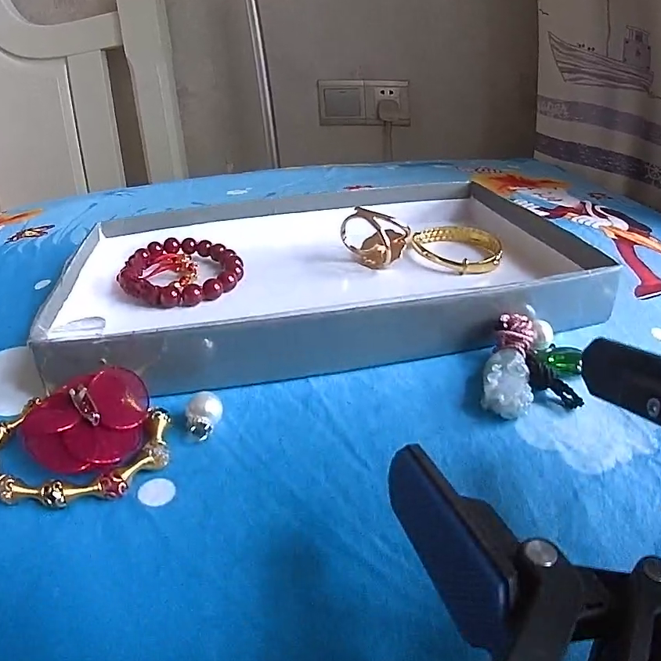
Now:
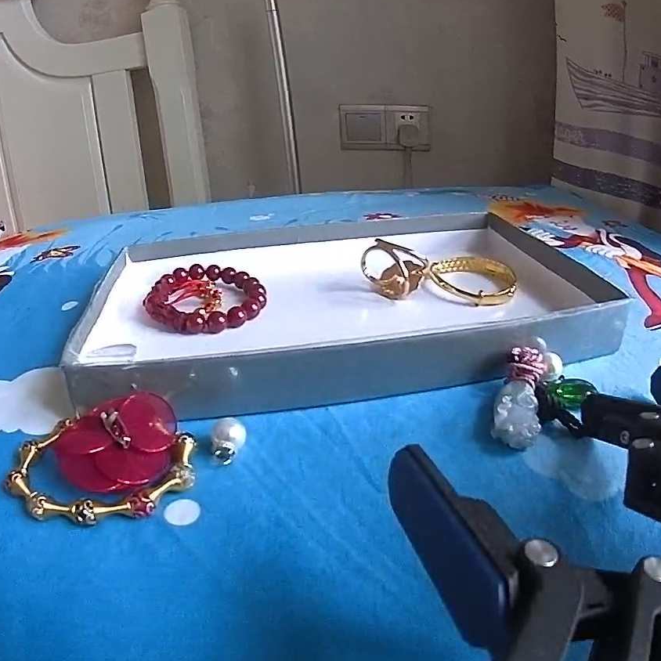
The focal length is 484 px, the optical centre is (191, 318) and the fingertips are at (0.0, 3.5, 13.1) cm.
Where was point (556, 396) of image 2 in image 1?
[548, 365]
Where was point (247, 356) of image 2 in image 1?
[220, 326]
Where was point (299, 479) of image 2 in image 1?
[279, 456]
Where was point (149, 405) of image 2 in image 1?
[120, 380]
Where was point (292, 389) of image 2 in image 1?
[270, 361]
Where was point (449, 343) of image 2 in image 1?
[433, 310]
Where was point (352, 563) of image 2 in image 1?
[338, 543]
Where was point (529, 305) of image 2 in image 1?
[515, 273]
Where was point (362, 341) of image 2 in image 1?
[341, 308]
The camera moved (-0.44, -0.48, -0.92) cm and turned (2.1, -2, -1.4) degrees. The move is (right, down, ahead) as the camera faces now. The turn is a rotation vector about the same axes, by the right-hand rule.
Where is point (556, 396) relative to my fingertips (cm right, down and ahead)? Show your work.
Same point in image 1: (548, 365)
Lens distortion: too large to triangulate
Estimated depth ~ 16.1 cm
Right of the camera ~ 15.6 cm
Down from the camera ~ 3.3 cm
From the fingertips = (right, down, depth) - fingertips = (15.6, 3.3, 16.1) - (0.0, 3.5, 13.1) = (15.6, -0.2, 3.0) cm
Between the fingers? no
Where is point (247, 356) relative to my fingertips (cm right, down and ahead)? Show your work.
Same point in image 1: (220, 326)
Lens distortion: too large to triangulate
Estimated depth ~ 19.1 cm
Right of the camera = (x - centre x) * depth / focal length = (247 - 191) * 19.1 / 484 = 2.2 cm
Down from the camera = (y - centre y) * depth / focal length = (356 - 318) * 19.1 / 484 = 1.5 cm
From the fingertips = (right, down, depth) - fingertips = (2.2, 1.5, 19.1) - (0.0, 3.5, 13.1) = (2.2, -2.0, 6.0) cm
Between the fingers? no
